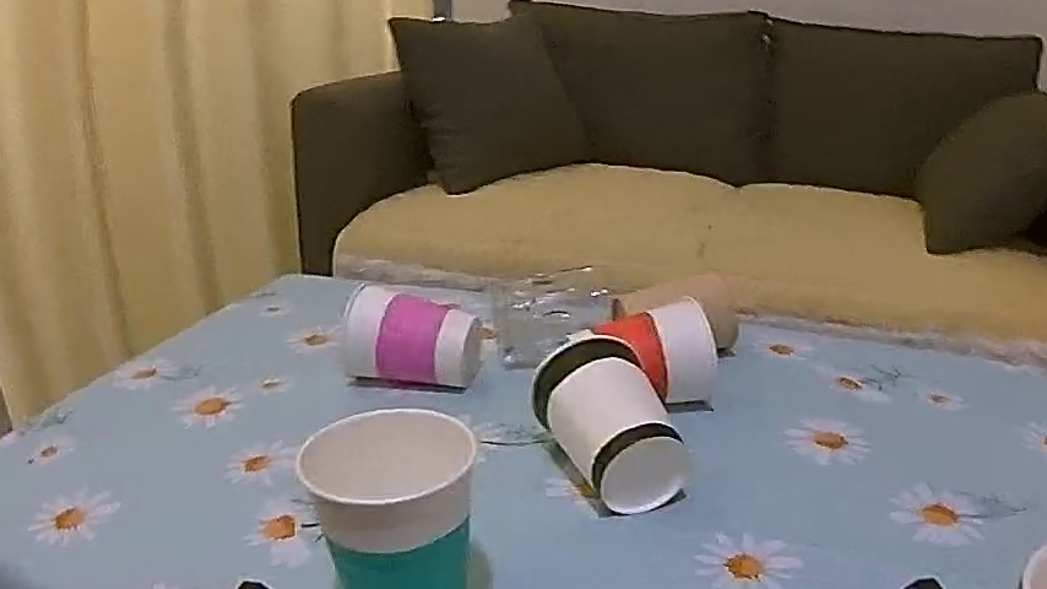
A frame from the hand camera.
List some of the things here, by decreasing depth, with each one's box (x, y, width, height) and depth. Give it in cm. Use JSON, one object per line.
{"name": "dark gray pillow", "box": [509, 0, 258, 185], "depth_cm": 134.3}
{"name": "dark gray pillow", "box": [770, 20, 272, 176], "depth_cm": 125.7}
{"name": "dark gray pillow", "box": [389, 17, 201, 177], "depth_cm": 121.6}
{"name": "brown paper cup", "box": [613, 274, 125, 77], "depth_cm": 57.8}
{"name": "clear glass cup", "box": [489, 266, 123, 102], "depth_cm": 56.7}
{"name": "red and white cup", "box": [341, 283, 141, 106], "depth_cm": 52.2}
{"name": "red and white cup", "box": [593, 297, 125, 109], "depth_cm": 49.3}
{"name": "black and white cup", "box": [532, 335, 159, 179], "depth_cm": 42.1}

